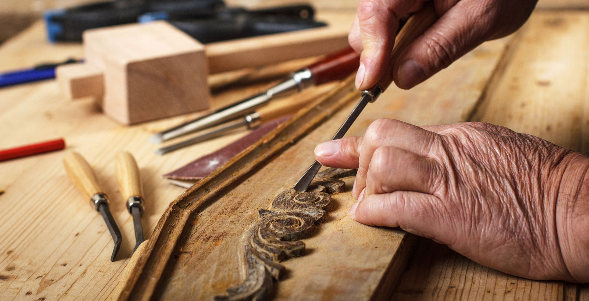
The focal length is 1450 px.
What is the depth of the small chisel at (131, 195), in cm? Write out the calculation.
Endpoints: (122, 151), (142, 241)
Actual span ≈ 6.1 cm
Span in pixels = √((142 − 122)² + (241 − 151)²) = 92 px
Distance from the camera = focal length × actual span ÷ span in pixels = 1450 × 6.1 ÷ 92 = 96.1 cm
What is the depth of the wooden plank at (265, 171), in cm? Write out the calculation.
Endpoints: (130, 297), (508, 39)
Actual span ≈ 27.9 cm
Span in pixels = √((508 − 130)² + (297 − 39)²) = 458 px
Distance from the camera = focal length × actual span ÷ span in pixels = 1450 × 27.9 ÷ 458 = 88.3 cm
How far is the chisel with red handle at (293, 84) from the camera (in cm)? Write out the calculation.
Endpoints: (157, 142), (355, 52)
Actual span ≈ 16.5 cm
Span in pixels = √((355 − 157)² + (142 − 52)²) = 217 px
Distance from the camera = focal length × actual span ÷ span in pixels = 1450 × 16.5 ÷ 217 = 110.3 cm
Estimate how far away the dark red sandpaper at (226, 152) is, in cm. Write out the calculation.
Endpoints: (167, 178), (289, 117)
Actual span ≈ 9.4 cm
Span in pixels = √((289 − 167)² + (178 − 117)²) = 136 px
Distance from the camera = focal length × actual span ÷ span in pixels = 1450 × 9.4 ÷ 136 = 100.2 cm
